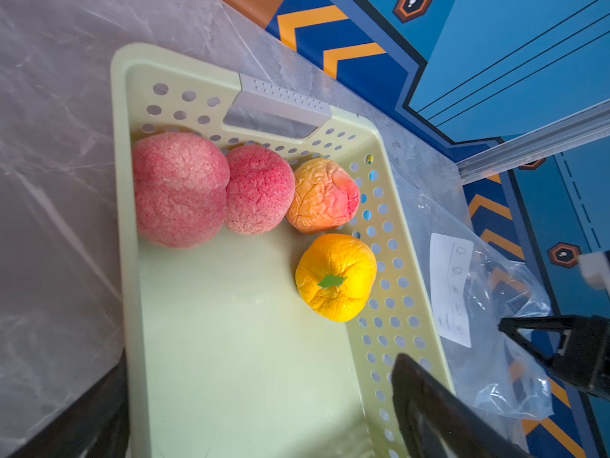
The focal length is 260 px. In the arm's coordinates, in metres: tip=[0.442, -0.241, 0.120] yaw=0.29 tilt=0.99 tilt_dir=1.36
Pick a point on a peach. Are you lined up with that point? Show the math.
Peach: pixel (178, 190)
Going straight down, the gripper lands at: (181, 350)
Error right in the image ≈ -0.027 m
Error up in the image ≈ 0.081 m
Image right, in the arm's axes = (cos(yaw), sin(yaw)) = (cos(0.29), sin(0.29)) = (0.958, 0.286)
Image up, in the arm's axes = (-sin(yaw), cos(yaw)) = (-0.286, 0.958)
Move = error right * image right + error up * image up = -0.027 * (0.958, 0.286) + 0.081 * (-0.286, 0.958) = (-0.049, 0.070) m
New position = tip + move = (0.442, -0.241) + (-0.049, 0.070) = (0.393, -0.171) m
Length of the move = sqrt((-0.049)^2 + 0.070^2) = 0.085 m
Lined up (within 0.02 m)? 0.085 >= 0.02, so no
